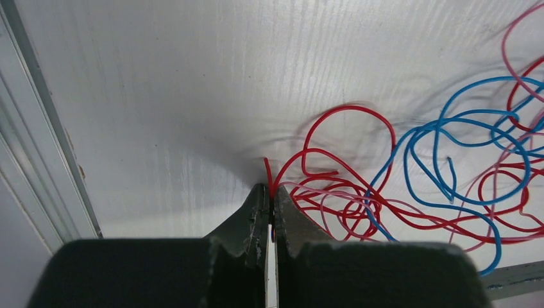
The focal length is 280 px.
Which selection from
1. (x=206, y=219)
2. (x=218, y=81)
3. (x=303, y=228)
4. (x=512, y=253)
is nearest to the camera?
(x=303, y=228)

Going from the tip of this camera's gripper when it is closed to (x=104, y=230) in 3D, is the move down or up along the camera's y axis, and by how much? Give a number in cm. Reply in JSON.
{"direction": "down", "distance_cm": 2.2}

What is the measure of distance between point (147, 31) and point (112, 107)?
0.111 feet

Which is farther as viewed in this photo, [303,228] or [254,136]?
[254,136]

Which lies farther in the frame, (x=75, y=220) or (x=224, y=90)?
(x=75, y=220)

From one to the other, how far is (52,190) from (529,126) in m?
0.25

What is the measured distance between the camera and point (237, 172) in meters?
0.14

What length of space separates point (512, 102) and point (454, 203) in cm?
8.1

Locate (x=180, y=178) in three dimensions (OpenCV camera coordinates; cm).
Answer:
(-4.7, 1.1, 13.7)

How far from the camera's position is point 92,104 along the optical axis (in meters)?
0.10

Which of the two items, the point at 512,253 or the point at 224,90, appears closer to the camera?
the point at 224,90

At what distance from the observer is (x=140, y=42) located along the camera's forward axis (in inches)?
3.68

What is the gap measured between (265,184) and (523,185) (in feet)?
0.55

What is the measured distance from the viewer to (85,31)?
8.8 centimetres

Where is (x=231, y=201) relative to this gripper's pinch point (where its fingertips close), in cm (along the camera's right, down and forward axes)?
(-2.3, 0.7, 0.6)

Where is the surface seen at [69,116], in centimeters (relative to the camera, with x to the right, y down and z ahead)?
(-7.9, -1.5, 10.6)

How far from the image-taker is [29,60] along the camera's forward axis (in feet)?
0.30

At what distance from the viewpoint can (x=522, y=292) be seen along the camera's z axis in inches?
17.40

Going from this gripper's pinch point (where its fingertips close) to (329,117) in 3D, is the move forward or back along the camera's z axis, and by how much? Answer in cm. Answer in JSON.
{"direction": "back", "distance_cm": 1.9}

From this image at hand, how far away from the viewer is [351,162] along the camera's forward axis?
0.15 meters

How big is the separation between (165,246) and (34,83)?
102 millimetres

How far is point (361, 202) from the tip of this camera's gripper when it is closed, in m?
0.06

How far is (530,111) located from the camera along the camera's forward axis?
15.1 cm

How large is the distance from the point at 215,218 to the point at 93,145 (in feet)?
0.24

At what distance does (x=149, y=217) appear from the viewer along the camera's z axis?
0.15 m

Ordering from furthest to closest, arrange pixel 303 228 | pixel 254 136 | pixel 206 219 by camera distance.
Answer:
pixel 206 219 → pixel 254 136 → pixel 303 228

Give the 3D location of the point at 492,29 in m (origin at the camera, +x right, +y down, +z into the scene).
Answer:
(0.092, -0.054, 0.117)
